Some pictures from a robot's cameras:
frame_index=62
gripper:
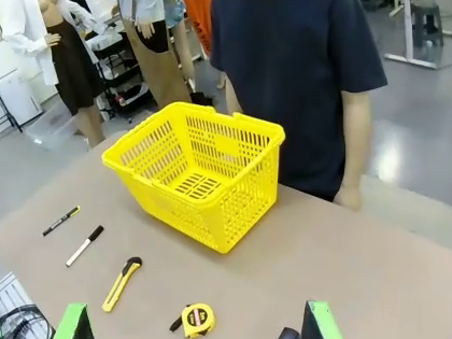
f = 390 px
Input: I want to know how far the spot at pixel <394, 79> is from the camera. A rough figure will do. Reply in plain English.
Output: The spot at pixel <394, 79> lies at roughly 302 cm from the camera.
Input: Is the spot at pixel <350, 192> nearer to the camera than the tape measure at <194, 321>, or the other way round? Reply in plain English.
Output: When the tape measure at <194, 321> and the spot at pixel <350, 192> are compared by distance to the camera, the closer is the tape measure at <194, 321>.
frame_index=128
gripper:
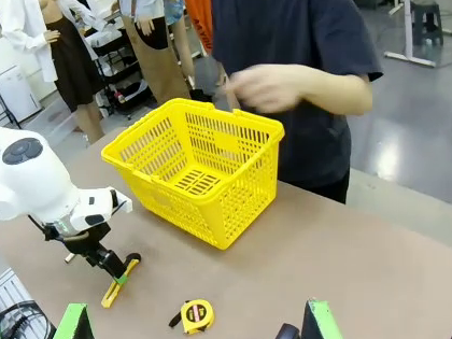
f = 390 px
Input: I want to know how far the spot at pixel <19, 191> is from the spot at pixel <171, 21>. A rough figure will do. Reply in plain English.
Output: From the spot at pixel <19, 191> to the spot at pixel <171, 21> it is 219 cm.
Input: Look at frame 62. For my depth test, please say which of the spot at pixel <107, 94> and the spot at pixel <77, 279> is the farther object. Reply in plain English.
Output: Between the spot at pixel <107, 94> and the spot at pixel <77, 279>, the more distant from the lens is the spot at pixel <107, 94>.
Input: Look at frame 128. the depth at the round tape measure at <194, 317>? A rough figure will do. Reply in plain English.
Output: The round tape measure at <194, 317> is at a depth of 67 cm.
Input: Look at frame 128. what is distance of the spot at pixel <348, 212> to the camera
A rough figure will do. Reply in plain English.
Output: Looking through the camera, the spot at pixel <348, 212> is about 81 cm away.
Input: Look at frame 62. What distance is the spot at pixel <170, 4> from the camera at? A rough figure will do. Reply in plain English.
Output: Looking through the camera, the spot at pixel <170, 4> is about 245 cm away.
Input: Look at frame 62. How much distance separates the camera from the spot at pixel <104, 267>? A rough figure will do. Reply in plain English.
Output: The depth of the spot at pixel <104, 267> is 84 cm.
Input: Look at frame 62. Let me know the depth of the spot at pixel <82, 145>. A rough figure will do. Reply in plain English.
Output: The distance between the lens and the spot at pixel <82, 145> is 324 cm.
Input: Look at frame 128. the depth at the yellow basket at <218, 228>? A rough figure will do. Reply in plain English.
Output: As far as I can tell, the yellow basket at <218, 228> is 74 cm from the camera.
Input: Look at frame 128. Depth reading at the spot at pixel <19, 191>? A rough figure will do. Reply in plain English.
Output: The depth of the spot at pixel <19, 191> is 55 cm.
